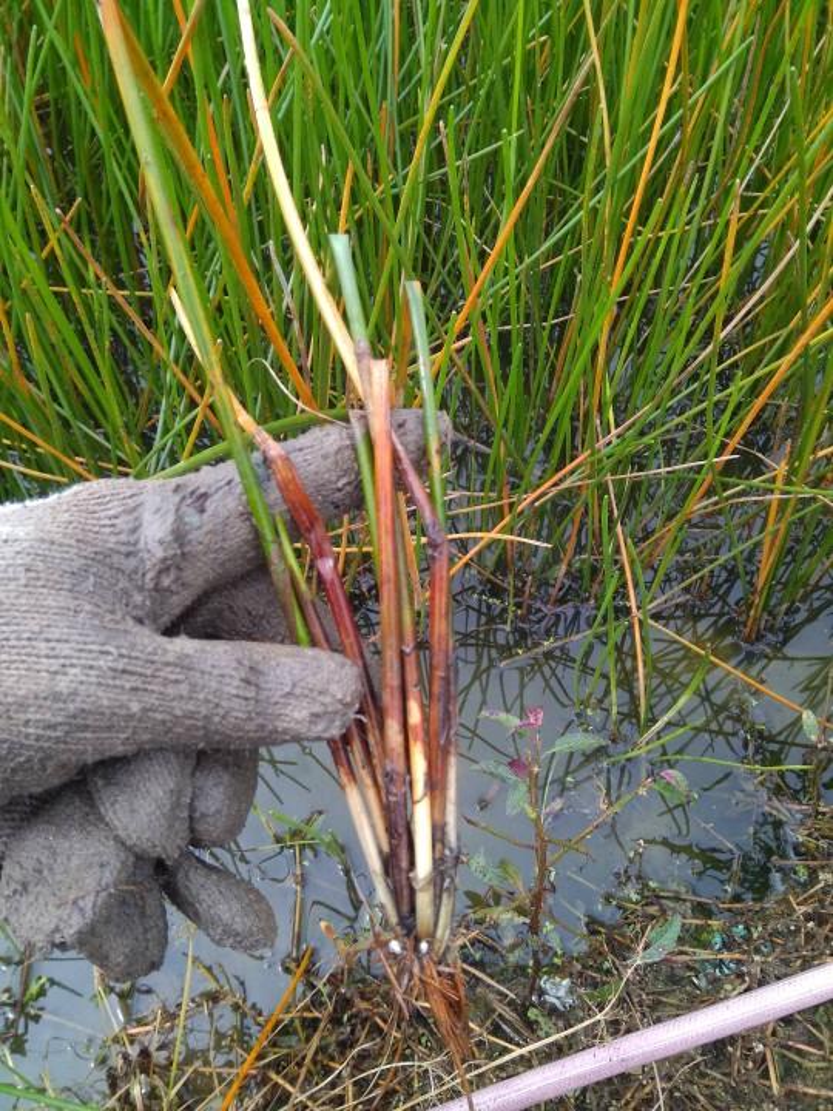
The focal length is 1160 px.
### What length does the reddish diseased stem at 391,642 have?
~149 mm

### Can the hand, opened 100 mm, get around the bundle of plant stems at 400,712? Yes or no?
yes

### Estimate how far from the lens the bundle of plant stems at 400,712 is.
~308 mm

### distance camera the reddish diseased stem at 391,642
~308 mm

